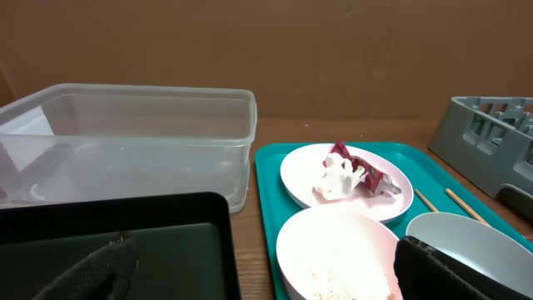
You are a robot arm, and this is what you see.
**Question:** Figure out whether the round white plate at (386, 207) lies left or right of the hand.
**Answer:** Should be right.

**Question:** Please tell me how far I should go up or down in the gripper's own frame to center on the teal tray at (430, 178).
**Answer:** The TCP, moving up or down in the gripper's frame to center on the teal tray at (430, 178), needs to go 160 mm down.

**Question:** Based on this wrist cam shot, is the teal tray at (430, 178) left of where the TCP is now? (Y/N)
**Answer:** N

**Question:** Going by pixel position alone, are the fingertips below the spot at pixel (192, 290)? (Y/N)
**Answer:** N.

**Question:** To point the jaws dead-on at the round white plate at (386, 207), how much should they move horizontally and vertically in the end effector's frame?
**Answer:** You'd move 159 mm to the right and 154 mm down.

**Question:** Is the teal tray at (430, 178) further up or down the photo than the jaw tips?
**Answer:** In the photo, the teal tray at (430, 178) appears further up.

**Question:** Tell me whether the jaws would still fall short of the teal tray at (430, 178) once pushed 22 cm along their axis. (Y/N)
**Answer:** Y

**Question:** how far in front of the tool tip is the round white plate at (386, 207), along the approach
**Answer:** Roughly 221 mm.

